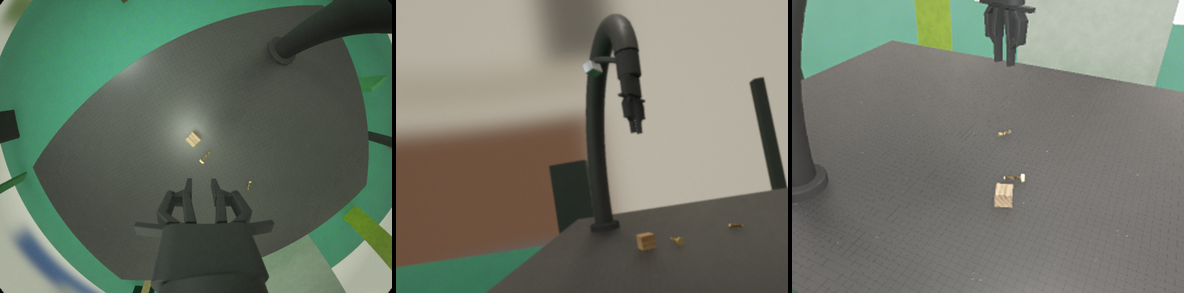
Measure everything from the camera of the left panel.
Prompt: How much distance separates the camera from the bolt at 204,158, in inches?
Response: Close to 15.9 inches.

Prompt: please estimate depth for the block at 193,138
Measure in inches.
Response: Its depth is about 14.7 inches.

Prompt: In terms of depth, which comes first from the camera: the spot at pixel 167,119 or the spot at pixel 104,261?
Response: The spot at pixel 167,119, it seems.

